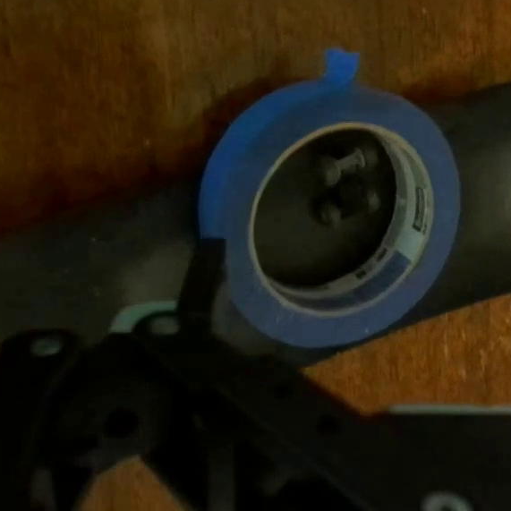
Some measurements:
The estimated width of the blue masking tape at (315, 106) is 10 cm.
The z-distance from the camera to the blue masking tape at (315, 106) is 25 cm.
